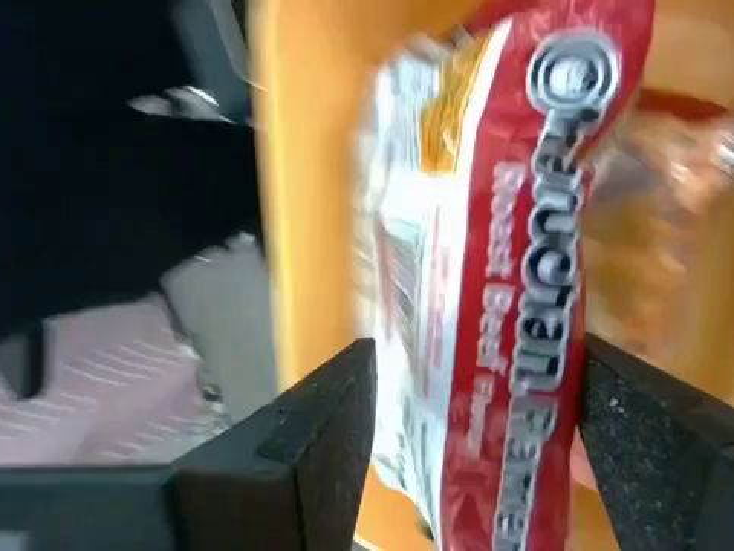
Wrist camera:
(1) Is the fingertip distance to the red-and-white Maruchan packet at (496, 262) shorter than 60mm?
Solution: Yes.
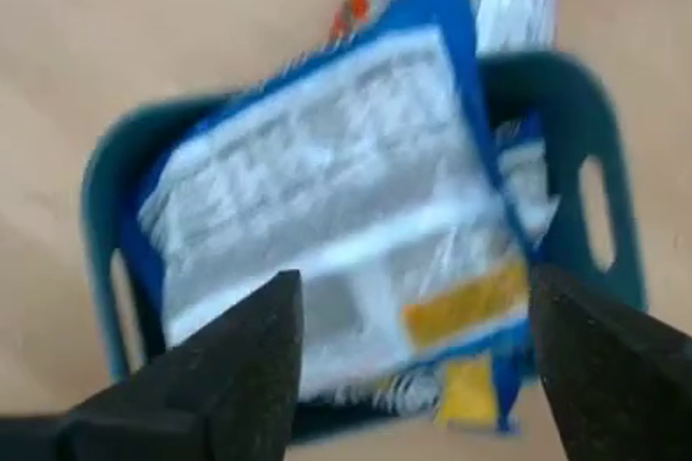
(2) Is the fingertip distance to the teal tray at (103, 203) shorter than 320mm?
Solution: Yes.
